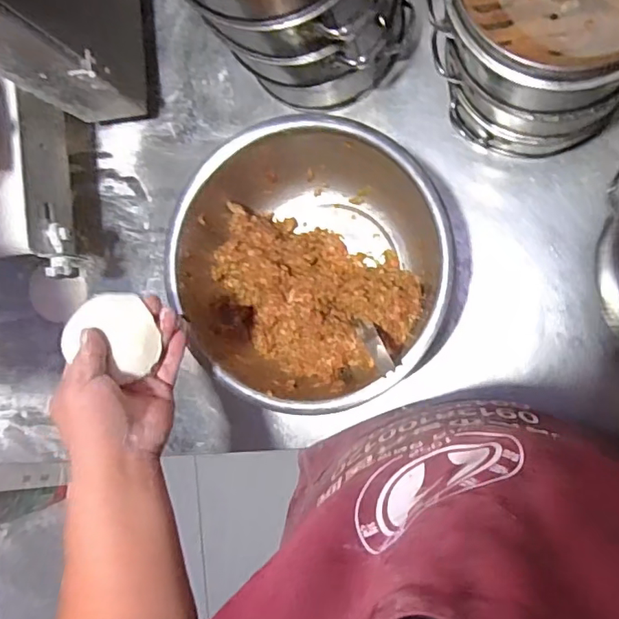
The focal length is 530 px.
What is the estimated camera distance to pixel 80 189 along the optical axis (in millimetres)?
714

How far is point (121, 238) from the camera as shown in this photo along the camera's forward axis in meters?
0.710

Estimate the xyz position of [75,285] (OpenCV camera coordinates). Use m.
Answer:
(-0.281, -0.025, 0.726)

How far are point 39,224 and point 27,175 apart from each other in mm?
49

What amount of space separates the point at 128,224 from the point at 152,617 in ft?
1.521

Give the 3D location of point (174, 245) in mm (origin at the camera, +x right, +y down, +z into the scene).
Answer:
(-131, -62, 581)

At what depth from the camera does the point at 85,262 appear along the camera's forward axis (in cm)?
71.8

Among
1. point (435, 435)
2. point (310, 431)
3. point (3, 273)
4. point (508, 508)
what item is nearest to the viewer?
point (508, 508)

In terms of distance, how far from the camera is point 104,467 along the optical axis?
414 mm

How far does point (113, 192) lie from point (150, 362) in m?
0.315

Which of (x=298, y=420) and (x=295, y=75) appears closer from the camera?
(x=295, y=75)

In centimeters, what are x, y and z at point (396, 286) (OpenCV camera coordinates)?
(10.0, -2.4, 57.6)

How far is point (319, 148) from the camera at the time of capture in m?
0.615

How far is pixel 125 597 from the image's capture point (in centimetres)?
38.6

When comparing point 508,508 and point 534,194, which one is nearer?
point 508,508

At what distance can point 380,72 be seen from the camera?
0.612 meters

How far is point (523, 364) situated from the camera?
1.845 ft

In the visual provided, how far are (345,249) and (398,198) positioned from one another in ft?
0.278

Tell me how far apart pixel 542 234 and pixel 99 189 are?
0.538 meters

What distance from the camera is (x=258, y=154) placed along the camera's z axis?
612 mm

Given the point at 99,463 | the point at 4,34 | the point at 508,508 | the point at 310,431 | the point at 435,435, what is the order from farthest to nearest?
the point at 310,431, the point at 4,34, the point at 99,463, the point at 435,435, the point at 508,508

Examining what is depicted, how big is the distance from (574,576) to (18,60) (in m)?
0.632

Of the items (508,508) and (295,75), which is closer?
(508,508)
